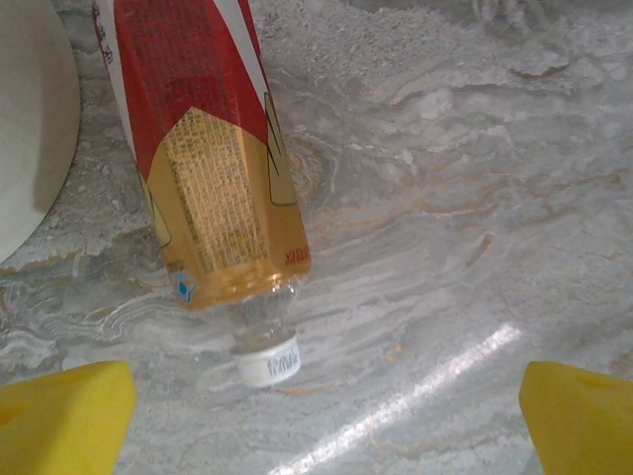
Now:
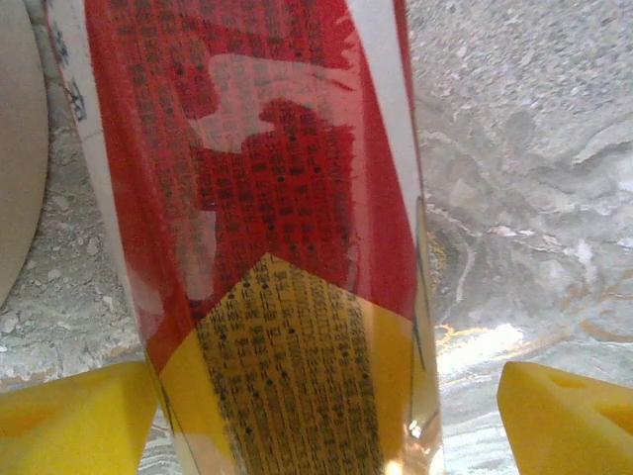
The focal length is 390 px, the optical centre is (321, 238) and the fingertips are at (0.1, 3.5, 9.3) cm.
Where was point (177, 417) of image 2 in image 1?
[155, 201]
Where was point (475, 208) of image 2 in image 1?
[335, 133]
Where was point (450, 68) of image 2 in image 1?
[309, 56]
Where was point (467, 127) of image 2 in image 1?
[323, 88]
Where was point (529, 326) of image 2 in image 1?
[380, 205]
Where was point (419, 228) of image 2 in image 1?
[268, 106]
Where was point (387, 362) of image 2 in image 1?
[250, 156]
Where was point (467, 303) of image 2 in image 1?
[338, 192]
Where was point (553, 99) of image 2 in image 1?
[372, 69]
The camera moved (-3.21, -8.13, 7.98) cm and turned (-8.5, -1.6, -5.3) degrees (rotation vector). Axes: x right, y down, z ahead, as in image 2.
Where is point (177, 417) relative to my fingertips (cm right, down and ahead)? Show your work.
Same point in image 1: (155, 201)
Lens distortion: small
Corrected for the turn = (155, 201) rotated by (8.5, 1.6, 5.3) degrees = (170, 127)
Parallax in y = 127 - 417 = -290 px
Pixels from centre = 127 - 238 = -111 px
Depth = (focal length × move down - pixels from centre × move ahead) / parallax = (390 × (-8.13) - (-111) × 7.98) / (-290) = (-3170.7 - (-885.78)) / (-290) = -2284.92 / (-290) = 7.9 cm
Right of the camera = (x - centre x) × depth / focal length = (177 - 321) × 7.9 / 390 = -2.9 cm
Down from the camera = (y - centre y) × depth / focal length = (417 - 238) × 7.9 / 390 = 3.6 cm
From the fingertips = (right, down, depth) - fingertips = (-2.9, 3.6, 7.9) - (0.1, 3.5, 9.3) = (-3.0, 0.1, -1.4) cm
Is that point where the fingertips would close? maybe
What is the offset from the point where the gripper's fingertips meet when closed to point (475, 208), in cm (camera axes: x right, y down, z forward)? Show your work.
Same point in image 1: (335, 133)
Lens distortion: small
Corrected for the turn = (335, 133) rotated by (8.5, 1.6, 5.3) degrees = (360, 70)
Parallax in y = 70 - 208 = -138 px
Pixels from centre = 70 - 238 = -168 px
Depth = (focal length × move down - pixels from centre × move ahead) / parallax = (390 × (-8.13) - (-168) × 7.98) / (-138) = (-3170.7 - (-1340.64)) / (-138) = -1830.06 / (-138) = 13.3 cm
Right of the camera = (x - centre x) × depth / focal length = (475 - 321) × 13.3 / 390 = 5.3 cm
Down from the camera = (y - centre y) × depth / focal length = (208 - 238) × 13.3 / 390 = -1.0 cm
From the fingertips = (right, down, depth) - fingertips = (5.3, -1.0, 13.3) - (0.1, 3.5, 9.3) = (5.2, -4.5, 4.0) cm
Is that point where the fingertips would close? no
